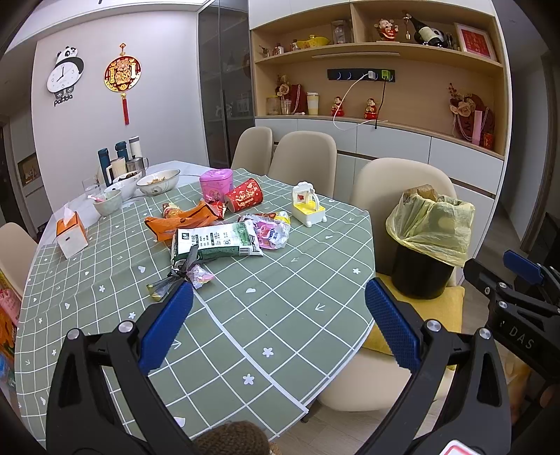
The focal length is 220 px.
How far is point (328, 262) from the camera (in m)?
0.362
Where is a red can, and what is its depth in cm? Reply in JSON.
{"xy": [245, 195], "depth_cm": 52.4}
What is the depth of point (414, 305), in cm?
46.9
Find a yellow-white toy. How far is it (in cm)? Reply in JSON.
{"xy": [308, 206], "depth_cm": 49.2}
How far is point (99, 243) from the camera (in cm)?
42.6
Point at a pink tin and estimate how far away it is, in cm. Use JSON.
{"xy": [215, 181], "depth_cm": 52.2}
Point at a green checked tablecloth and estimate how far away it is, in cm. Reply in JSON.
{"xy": [280, 308], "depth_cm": 28.4}
